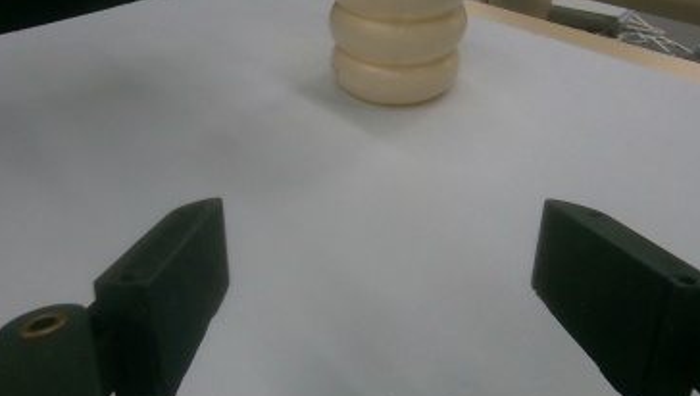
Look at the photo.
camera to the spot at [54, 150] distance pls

11.2 inches

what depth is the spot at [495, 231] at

9.1 inches

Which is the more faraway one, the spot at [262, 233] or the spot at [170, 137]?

the spot at [170, 137]

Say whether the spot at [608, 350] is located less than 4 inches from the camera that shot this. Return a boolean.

true

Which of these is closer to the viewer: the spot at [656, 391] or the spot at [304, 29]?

the spot at [656, 391]

